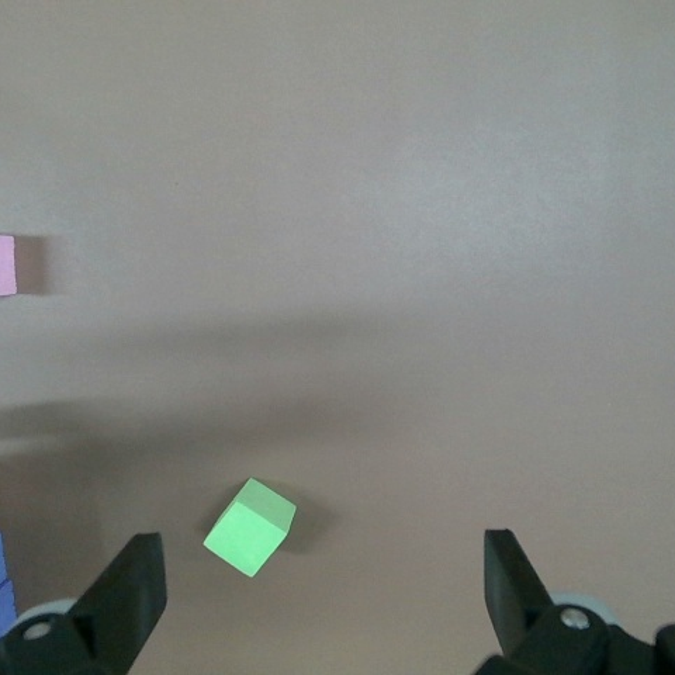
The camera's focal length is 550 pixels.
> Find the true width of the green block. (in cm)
approximately 6.1 centimeters
